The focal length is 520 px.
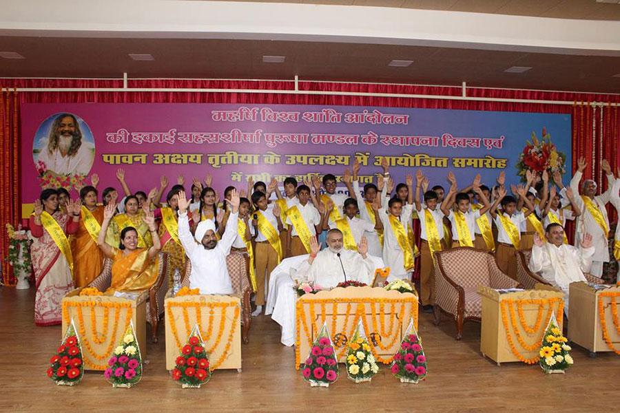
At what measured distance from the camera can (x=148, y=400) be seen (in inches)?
138

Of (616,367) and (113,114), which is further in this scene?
(113,114)

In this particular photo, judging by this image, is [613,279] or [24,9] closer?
[24,9]

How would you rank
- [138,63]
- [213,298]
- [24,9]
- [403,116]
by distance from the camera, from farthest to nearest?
[403,116]
[138,63]
[24,9]
[213,298]

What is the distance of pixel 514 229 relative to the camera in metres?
6.42

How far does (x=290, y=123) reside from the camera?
748cm

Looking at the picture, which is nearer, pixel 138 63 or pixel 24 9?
pixel 24 9

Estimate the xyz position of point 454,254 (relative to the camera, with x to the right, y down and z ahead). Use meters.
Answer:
(1.50, 0.50, 5.39)

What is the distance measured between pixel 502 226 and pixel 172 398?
14.9 ft

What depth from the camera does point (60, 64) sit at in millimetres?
6559

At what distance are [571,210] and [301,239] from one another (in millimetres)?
3906

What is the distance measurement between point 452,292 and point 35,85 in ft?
20.9

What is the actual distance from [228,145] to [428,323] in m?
3.75

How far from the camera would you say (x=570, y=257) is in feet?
17.1

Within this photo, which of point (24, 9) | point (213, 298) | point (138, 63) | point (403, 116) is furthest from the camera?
point (403, 116)

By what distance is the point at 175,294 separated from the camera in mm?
4152

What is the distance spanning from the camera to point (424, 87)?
7.82 metres

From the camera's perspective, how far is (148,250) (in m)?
4.85

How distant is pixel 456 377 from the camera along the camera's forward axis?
12.9 ft

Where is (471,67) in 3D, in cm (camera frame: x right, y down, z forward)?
(207, -179, 666)

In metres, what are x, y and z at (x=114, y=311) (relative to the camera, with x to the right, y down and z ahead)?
(-1.49, 0.80, 3.96)

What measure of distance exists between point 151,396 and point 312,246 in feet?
6.02

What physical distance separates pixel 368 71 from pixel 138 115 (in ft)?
10.7
